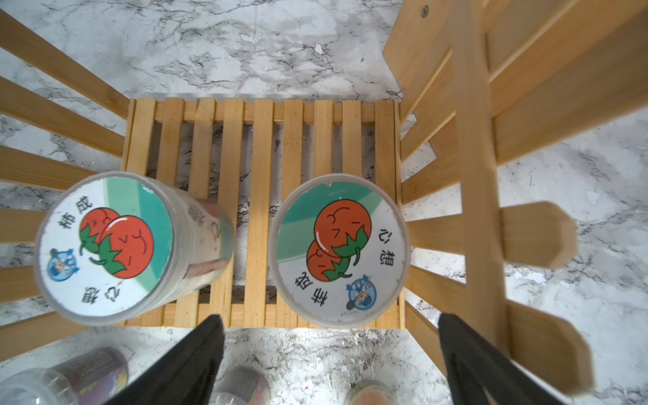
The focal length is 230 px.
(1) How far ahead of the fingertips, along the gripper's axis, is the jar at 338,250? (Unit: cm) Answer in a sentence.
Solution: Ignoring sideways offset, the jar at 338,250 is ahead of the fingertips along the tool axis by 4.3 centimetres.
